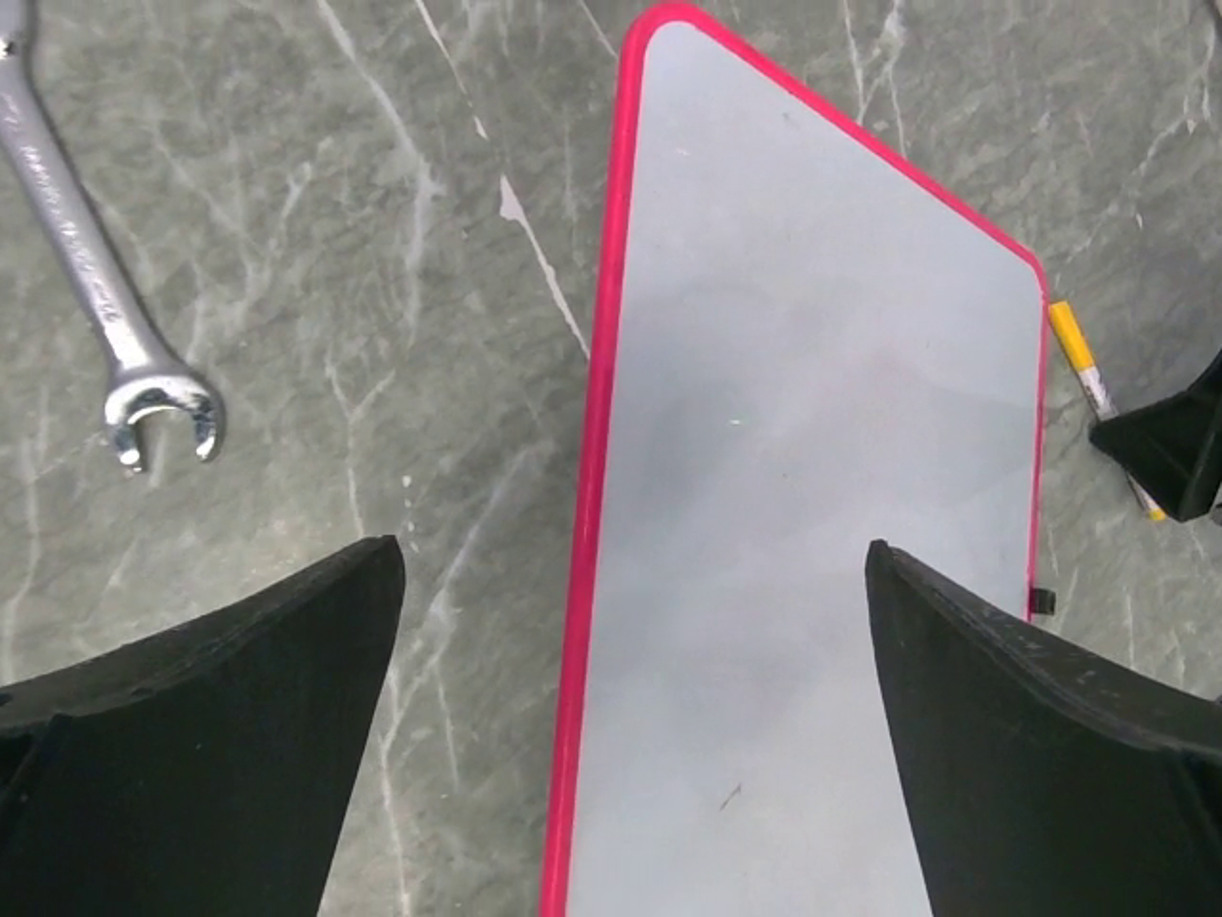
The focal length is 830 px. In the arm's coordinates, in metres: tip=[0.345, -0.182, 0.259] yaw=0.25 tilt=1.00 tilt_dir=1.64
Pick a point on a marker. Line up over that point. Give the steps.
Marker: at (1064, 323)
Where the gripper would land: (568, 553)
Error right in the picture ≈ 0.299 m
Error up in the picture ≈ 0.125 m
Picture right, in the arm's axes = (cos(yaw), sin(yaw)) = (cos(0.25), sin(0.25)) = (0.969, 0.247)
Picture up, in the arm's axes = (-sin(yaw), cos(yaw)) = (-0.247, 0.969)
Move = error right × picture right + error up × picture up = 0.299 × (0.969, 0.247) + 0.125 × (-0.247, 0.969) = (0.259, 0.195) m
Goal = tip + move = (0.345, -0.182) + (0.259, 0.195) = (0.604, 0.013) m
Length of the move = √(0.259² + 0.195²) = 0.324 m
Lined up before the move (within 0.02 m)? 0.324 ≥ 0.02, so no
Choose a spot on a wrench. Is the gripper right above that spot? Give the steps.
Wrench: at (147, 367)
Where the gripper would land: (568, 553)
Error right in the picture ≈ -0.151 m
Error up in the picture ≈ 0.072 m
Picture right, in the arm's axes = (cos(yaw), sin(yaw)) = (cos(0.25), sin(0.25)) = (0.969, 0.247)
Picture up, in the arm's axes = (-sin(yaw), cos(yaw)) = (-0.247, 0.969)
Move = error right × picture right + error up × picture up = -0.151 × (0.969, 0.247) + 0.072 × (-0.247, 0.969) = (-0.164, 0.032) m
Goal = tip + move = (0.345, -0.182) + (-0.164, 0.032) = (0.181, -0.150) m
Length of the move = √((-0.164)² + 0.032²) = 0.167 m
Lined up (within 0.02 m)? 0.167 ≥ 0.02, so no
